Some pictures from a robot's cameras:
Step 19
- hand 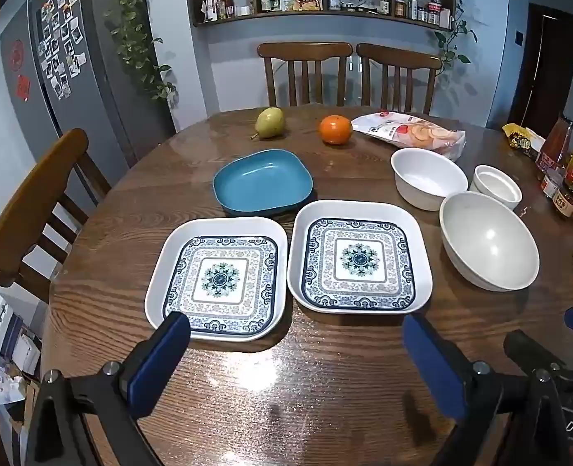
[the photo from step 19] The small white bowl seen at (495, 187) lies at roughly 29cm from the camera.
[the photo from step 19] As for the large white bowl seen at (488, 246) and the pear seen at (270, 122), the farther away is the pear.
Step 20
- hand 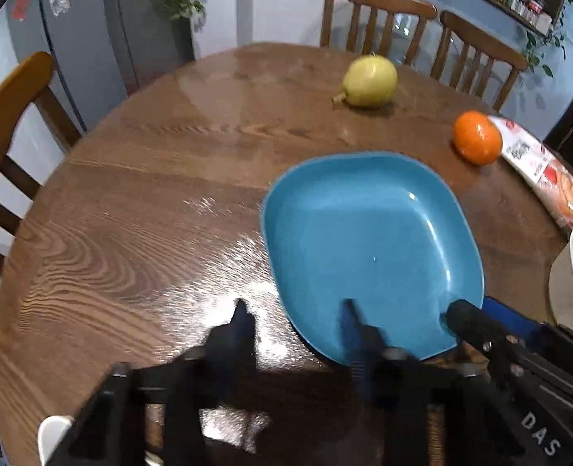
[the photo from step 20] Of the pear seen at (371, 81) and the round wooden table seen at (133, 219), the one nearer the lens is the round wooden table.
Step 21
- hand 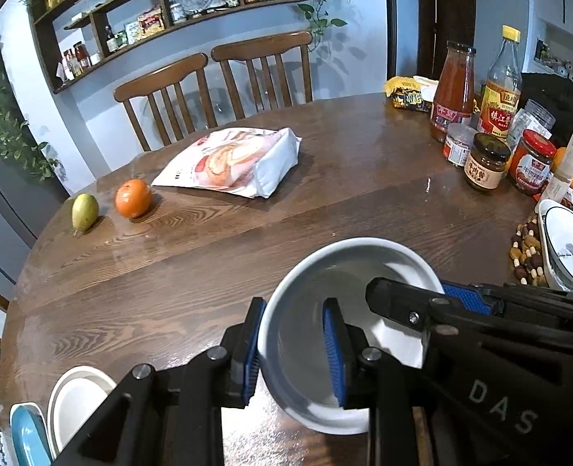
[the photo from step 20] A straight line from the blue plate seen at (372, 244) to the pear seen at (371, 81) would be 17cm long.
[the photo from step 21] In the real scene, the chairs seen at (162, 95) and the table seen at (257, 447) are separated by 119cm, point to point.
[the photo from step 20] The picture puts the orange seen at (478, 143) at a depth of 19cm.
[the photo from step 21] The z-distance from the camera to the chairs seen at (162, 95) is 89cm.
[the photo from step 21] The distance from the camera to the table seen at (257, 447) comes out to 14cm.
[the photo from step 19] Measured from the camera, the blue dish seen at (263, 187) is 36cm away.
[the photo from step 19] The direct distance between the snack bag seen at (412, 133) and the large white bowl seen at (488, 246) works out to 24cm.
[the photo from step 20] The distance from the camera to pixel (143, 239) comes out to 15cm.
